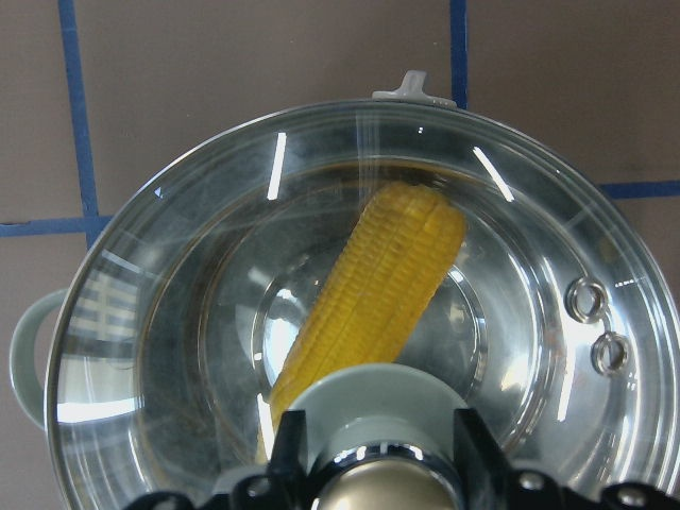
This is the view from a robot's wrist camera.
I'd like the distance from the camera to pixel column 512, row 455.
27.0 cm
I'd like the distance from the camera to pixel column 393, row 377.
15.3 cm
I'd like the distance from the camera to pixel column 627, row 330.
20.1 cm
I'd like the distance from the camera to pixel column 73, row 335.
18.1 cm
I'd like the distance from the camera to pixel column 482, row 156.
19.3 cm
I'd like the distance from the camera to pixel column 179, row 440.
22.9 cm
